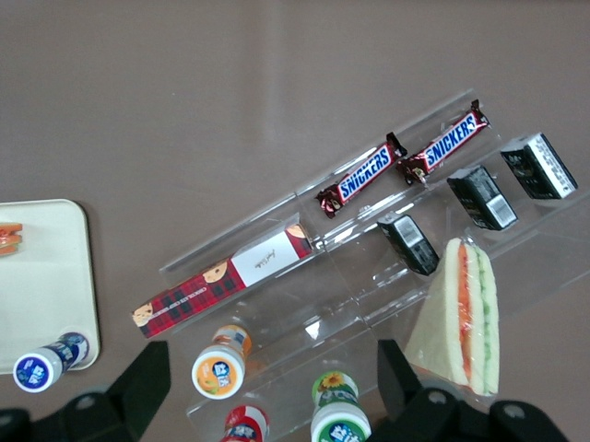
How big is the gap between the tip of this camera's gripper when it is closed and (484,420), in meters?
0.085

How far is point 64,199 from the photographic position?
541 millimetres

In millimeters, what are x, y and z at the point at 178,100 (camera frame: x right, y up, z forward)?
(-181, 181, 529)

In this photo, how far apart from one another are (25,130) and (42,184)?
0.283ft

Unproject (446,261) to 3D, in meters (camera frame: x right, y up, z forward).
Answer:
(0.148, -0.041, 0.355)

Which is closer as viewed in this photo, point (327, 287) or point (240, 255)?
point (240, 255)

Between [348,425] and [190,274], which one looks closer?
[348,425]

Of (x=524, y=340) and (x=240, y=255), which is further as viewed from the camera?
(x=524, y=340)

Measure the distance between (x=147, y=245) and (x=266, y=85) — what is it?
303 millimetres

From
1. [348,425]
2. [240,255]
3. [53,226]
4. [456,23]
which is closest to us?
[348,425]

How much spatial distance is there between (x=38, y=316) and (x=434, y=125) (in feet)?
2.221

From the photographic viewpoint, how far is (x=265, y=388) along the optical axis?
546 mm

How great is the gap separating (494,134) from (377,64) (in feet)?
0.655

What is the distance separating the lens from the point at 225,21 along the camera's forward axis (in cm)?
52.0

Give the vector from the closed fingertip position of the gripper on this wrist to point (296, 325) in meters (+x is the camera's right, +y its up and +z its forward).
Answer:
(0.006, -0.106, 0.389)

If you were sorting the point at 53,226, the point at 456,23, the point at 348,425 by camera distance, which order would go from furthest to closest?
1. the point at 53,226
2. the point at 456,23
3. the point at 348,425

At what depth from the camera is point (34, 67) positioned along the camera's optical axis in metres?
0.532

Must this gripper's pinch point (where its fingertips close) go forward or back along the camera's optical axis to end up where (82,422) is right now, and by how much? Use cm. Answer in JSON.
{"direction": "back", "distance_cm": 6.7}

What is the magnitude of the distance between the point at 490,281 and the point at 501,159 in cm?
24.8

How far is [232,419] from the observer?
0.374 metres

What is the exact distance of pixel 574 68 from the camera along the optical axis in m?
0.511

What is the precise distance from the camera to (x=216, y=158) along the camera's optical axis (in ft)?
1.749

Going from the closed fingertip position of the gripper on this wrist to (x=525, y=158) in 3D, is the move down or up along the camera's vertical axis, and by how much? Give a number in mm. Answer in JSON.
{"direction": "up", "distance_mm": 123}

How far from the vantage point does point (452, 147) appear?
1.558 feet

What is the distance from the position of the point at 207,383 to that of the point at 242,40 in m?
0.465

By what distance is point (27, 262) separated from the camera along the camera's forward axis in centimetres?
54.9

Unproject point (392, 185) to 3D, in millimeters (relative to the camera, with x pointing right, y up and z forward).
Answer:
(137, 53, 522)
